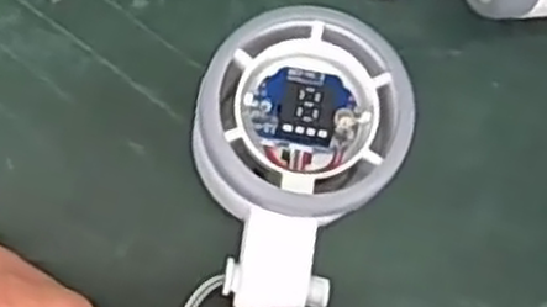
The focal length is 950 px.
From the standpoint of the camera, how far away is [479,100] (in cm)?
32.7

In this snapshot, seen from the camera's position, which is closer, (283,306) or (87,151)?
(283,306)

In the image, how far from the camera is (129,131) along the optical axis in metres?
0.31

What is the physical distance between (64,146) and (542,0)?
15.5 cm

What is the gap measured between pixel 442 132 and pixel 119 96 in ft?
0.35

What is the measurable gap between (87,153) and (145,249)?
0.04 m

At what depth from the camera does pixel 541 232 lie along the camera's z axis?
31.8 centimetres

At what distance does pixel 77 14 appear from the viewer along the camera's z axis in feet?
1.04

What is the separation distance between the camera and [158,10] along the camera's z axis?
1.052 feet

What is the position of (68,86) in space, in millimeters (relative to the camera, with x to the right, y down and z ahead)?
(-68, -22, 311)

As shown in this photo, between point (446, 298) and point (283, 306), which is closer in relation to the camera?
point (283, 306)

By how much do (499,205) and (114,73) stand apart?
0.433 ft

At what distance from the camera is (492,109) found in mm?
327

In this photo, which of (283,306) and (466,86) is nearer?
(283,306)

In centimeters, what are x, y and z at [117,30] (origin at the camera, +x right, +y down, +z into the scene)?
(-5.3, -4.2, 31.7)

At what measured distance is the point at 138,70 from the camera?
1.034ft

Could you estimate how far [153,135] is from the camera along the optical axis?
0.31 meters

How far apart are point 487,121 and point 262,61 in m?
0.09

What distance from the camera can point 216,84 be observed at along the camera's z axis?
0.874 ft

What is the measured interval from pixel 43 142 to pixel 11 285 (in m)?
0.08

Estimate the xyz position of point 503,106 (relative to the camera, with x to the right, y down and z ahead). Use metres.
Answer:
(0.075, -0.016, 0.327)
